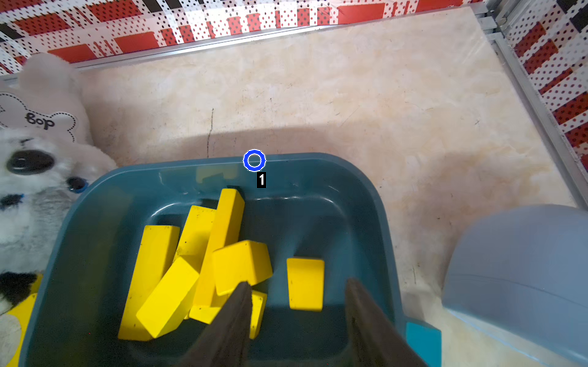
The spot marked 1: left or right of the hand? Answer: left
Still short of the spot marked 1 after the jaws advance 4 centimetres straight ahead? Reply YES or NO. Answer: YES
